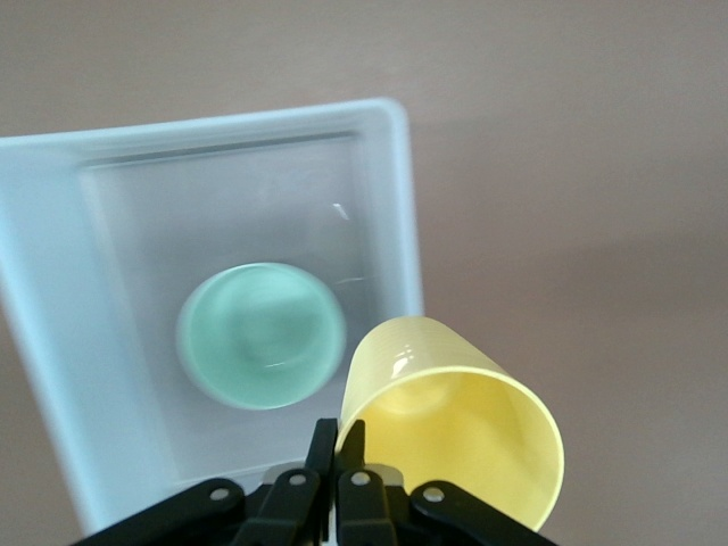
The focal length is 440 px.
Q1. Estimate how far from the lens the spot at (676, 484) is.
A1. Around 51.2cm.

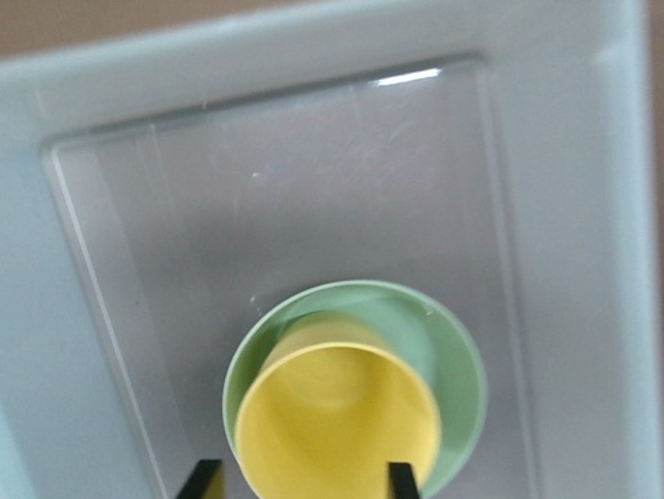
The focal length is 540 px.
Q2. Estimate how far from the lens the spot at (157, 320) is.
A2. Around 27.4cm.

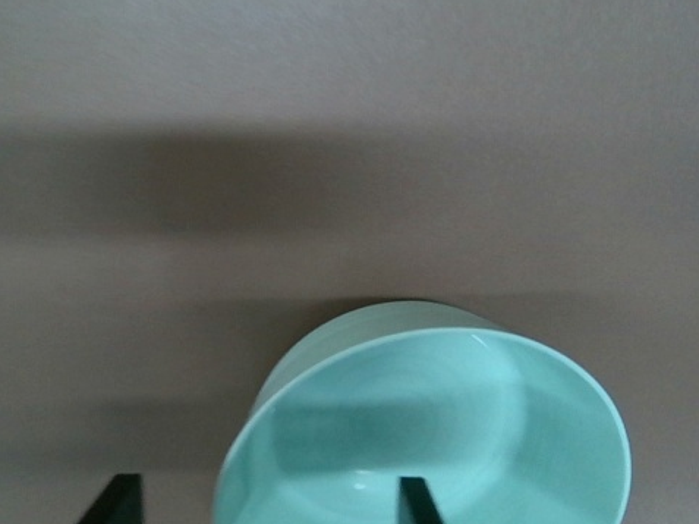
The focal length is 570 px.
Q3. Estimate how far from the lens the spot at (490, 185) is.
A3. Around 17.7cm.

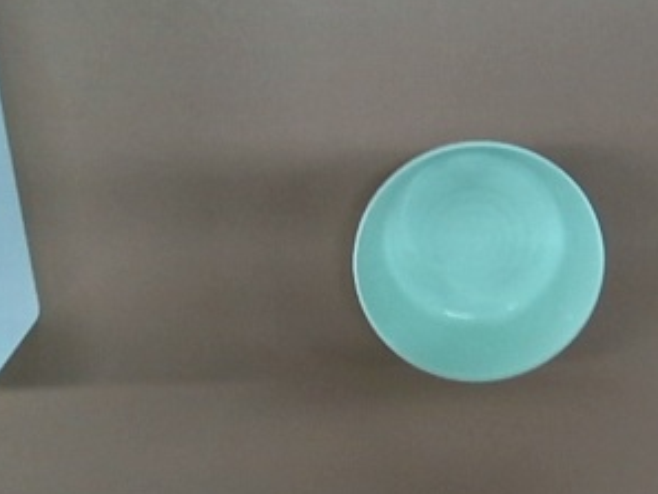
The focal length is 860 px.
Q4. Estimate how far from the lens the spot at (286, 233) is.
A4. Around 45.1cm.

